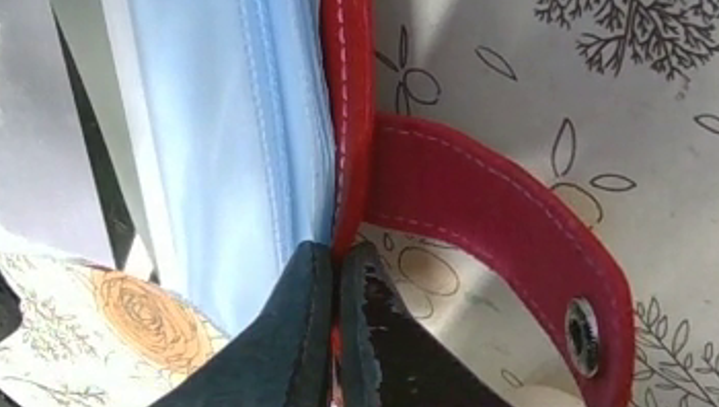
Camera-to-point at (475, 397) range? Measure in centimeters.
8.3
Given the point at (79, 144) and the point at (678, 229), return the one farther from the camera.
point at (79, 144)
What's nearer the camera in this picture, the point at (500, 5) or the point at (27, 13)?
point at (500, 5)
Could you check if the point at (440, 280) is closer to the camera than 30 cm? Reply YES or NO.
YES.
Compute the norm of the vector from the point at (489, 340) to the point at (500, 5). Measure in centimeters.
7.2
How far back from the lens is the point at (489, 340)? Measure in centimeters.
17.5
